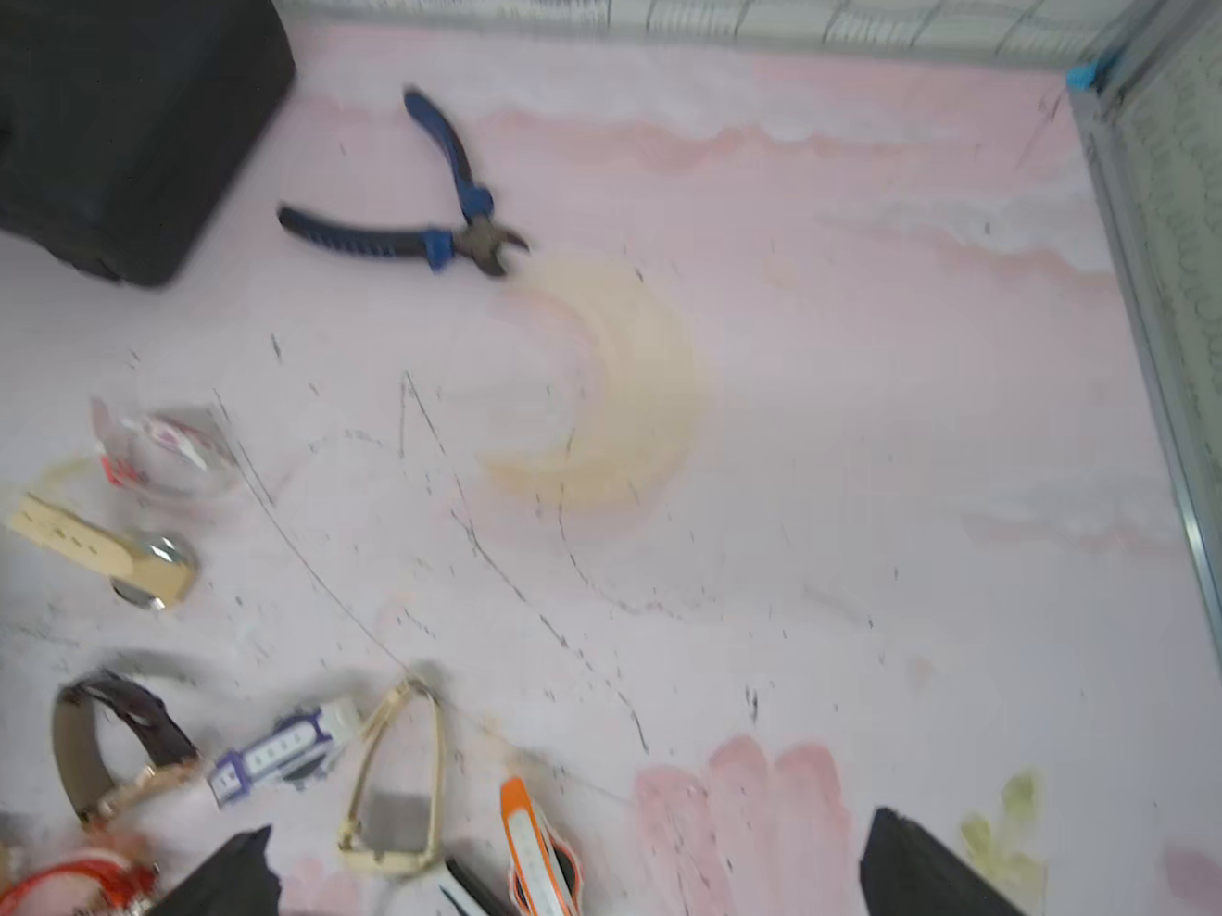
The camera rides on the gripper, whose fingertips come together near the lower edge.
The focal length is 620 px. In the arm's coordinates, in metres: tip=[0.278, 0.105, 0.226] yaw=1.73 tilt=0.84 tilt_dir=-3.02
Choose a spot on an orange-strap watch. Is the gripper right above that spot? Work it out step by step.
Orange-strap watch: pixel (544, 877)
Going straight down, the gripper lands at: (548, 798)
Gap right in the image ≈ -0.001 m
Gap up in the image ≈ -0.027 m
Image right, in the arm's axes = (cos(yaw), sin(yaw)) = (cos(1.73), sin(1.73)) = (-0.159, 0.987)
Image up, in the arm's axes = (-sin(yaw), cos(yaw)) = (-0.987, -0.159)
Move = gap right × image right + gap up × image up = -0.001 × (-0.159, 0.987) + (-0.027) × (-0.987, -0.159) = (0.027, 0.003) m
New position = tip + move = (0.278, 0.105) + (0.027, 0.003) = (0.305, 0.108) m
Length of the move = √(0.027² + 0.003²) = 0.027 m
Lined up (within 0.02 m)? 0.027 ≥ 0.02, so no
